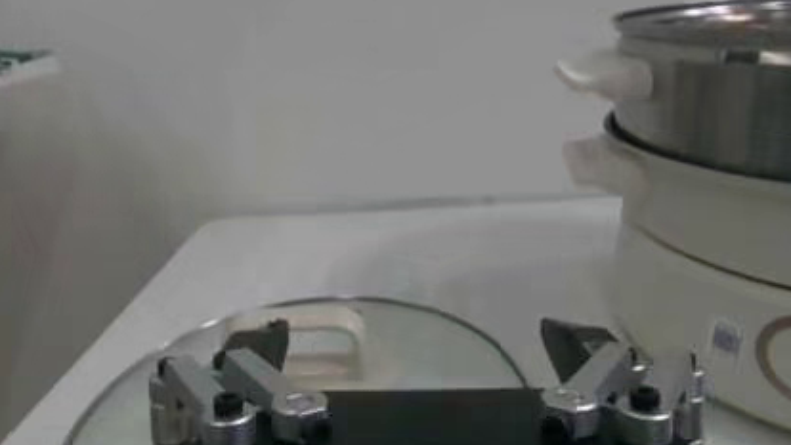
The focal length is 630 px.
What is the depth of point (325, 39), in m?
0.705
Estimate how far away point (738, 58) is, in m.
0.300
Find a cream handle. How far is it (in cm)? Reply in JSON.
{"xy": [604, 73], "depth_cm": 37.1}
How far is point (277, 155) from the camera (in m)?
0.749
